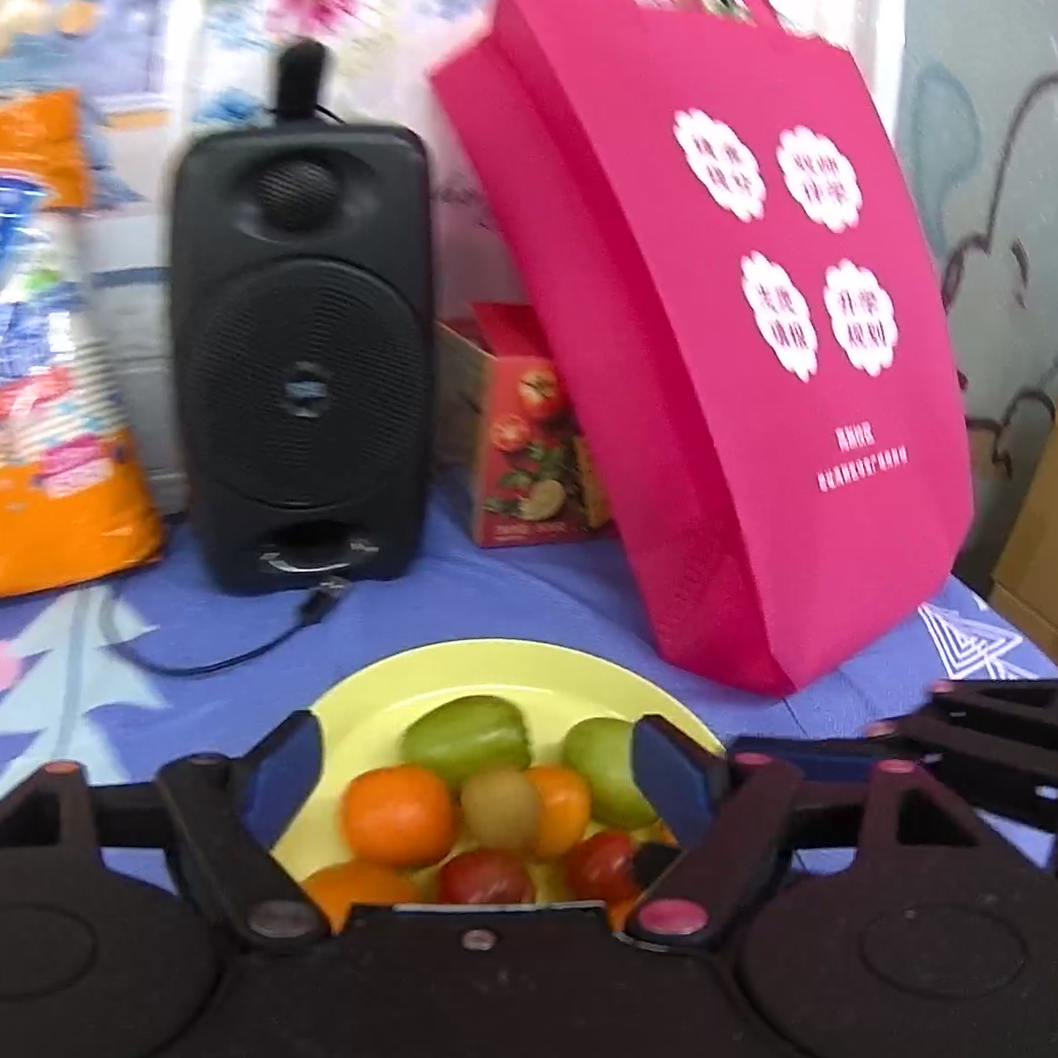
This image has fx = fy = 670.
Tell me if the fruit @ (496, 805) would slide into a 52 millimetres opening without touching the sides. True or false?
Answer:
true
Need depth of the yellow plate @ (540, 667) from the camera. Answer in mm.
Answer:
291 millimetres, roughly.
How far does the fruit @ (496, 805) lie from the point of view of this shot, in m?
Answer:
0.205 metres, roughly.
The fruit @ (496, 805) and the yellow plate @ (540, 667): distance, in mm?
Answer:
I get 94 millimetres.
